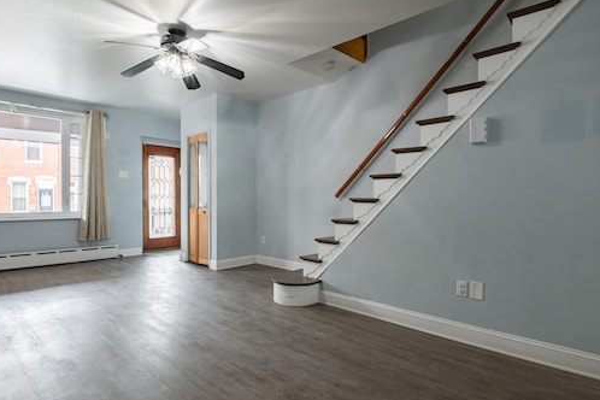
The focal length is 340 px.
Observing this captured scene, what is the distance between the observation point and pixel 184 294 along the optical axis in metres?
4.17

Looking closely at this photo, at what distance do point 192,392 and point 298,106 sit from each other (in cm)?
426

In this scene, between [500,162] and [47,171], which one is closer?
[500,162]

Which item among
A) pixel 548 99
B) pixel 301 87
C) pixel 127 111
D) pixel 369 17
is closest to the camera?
pixel 548 99

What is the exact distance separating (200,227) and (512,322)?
455 cm

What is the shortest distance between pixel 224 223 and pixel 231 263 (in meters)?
0.69

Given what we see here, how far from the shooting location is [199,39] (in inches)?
134

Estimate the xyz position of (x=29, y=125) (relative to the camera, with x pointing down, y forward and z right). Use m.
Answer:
(-1.25, 5.39, -4.56)

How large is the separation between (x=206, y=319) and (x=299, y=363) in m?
1.22

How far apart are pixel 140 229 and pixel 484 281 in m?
6.08

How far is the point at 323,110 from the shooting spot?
506cm

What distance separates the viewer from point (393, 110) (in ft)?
14.1

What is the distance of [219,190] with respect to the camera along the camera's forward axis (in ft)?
17.9

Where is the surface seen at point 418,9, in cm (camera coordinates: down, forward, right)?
(-169, 306, 103)

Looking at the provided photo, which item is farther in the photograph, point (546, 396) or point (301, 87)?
point (301, 87)

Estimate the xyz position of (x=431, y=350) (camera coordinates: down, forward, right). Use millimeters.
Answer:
(1202, 2854, 1048)

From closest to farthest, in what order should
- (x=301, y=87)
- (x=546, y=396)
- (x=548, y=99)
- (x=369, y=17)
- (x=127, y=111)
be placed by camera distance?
(x=546, y=396) → (x=548, y=99) → (x=369, y=17) → (x=301, y=87) → (x=127, y=111)

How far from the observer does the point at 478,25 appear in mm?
3283

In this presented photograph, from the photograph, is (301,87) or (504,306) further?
(301,87)

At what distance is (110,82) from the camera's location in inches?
185

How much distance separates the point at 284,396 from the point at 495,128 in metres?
2.55

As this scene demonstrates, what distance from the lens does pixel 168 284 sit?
4589mm

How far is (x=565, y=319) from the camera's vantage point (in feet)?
8.50
